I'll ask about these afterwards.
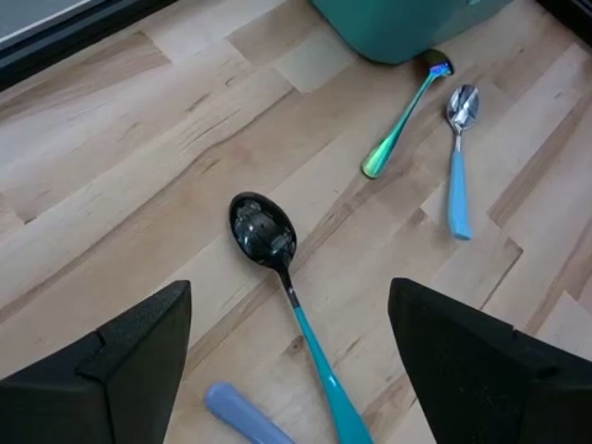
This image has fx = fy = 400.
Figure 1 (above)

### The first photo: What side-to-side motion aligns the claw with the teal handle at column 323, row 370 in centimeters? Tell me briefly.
I'd say 3cm to the right.

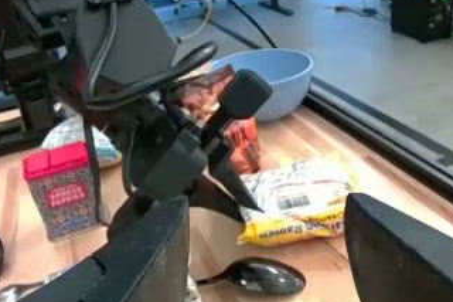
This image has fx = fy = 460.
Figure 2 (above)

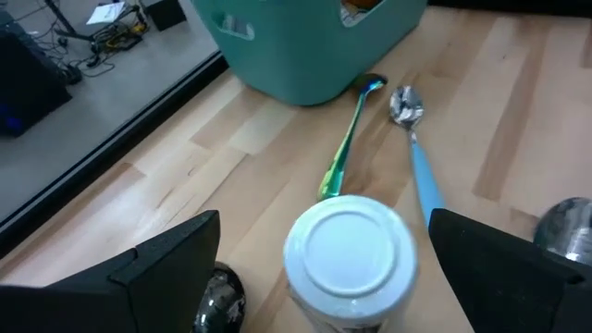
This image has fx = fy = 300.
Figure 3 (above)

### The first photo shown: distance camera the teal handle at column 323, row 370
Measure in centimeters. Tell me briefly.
Maybe 26cm.

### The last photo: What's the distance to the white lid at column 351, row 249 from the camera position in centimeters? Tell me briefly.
The white lid at column 351, row 249 sits about 10cm away.

